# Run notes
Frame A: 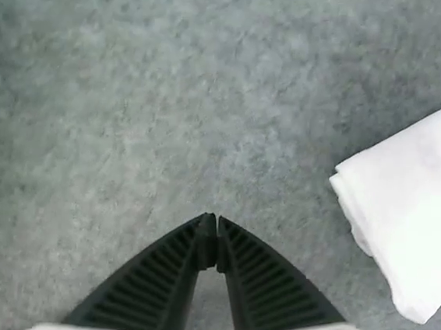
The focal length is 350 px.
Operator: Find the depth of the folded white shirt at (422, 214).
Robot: About 0.250 m
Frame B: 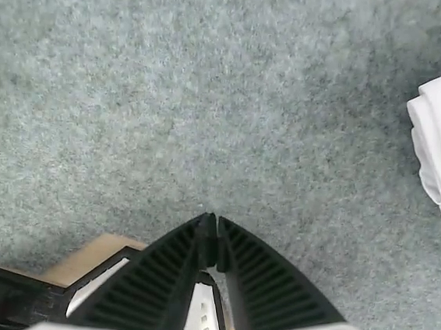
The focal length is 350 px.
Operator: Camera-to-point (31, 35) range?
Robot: About 0.198 m
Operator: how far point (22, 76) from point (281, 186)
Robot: About 0.165 m
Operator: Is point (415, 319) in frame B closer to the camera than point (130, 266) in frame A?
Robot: No
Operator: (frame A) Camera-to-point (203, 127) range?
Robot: About 0.259 m
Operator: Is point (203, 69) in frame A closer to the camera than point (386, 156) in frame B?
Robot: No
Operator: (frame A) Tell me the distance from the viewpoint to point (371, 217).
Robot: About 0.247 m
